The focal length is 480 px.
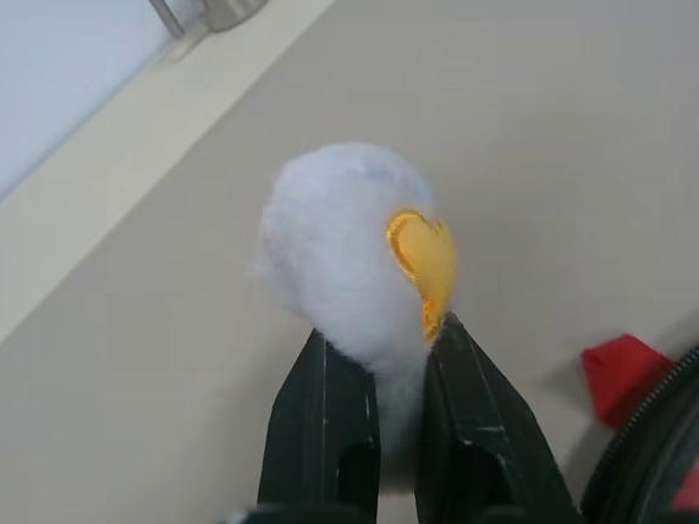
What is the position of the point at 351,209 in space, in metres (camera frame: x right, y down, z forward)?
(0.000, -0.008, 0.071)

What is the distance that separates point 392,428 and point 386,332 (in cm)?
1.5

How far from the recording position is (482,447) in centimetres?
6.0

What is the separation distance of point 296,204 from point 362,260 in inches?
0.57

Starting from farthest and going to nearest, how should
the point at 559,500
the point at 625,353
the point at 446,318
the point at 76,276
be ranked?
the point at 76,276, the point at 625,353, the point at 446,318, the point at 559,500

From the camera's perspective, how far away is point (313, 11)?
43.1 centimetres

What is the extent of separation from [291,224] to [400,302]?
20 millimetres

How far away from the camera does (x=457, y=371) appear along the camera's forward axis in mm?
69

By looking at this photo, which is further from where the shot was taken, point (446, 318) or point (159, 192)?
point (159, 192)

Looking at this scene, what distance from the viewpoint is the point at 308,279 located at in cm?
6.9

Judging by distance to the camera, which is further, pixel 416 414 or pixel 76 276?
pixel 76 276

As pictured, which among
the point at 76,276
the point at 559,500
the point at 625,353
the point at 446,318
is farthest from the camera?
the point at 76,276

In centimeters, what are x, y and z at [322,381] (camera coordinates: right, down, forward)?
(-0.4, 1.6, 6.5)

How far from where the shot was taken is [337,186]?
74 mm

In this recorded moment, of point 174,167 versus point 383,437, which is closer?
point 383,437

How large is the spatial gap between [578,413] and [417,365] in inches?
3.56

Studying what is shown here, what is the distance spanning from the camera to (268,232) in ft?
0.25

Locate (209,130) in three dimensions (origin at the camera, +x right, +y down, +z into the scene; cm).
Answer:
(-10.9, -10.2, 37.0)

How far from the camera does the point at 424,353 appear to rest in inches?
2.80

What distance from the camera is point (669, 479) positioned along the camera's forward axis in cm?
11.0

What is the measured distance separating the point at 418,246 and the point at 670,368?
0.322 ft

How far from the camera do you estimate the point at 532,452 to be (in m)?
0.06
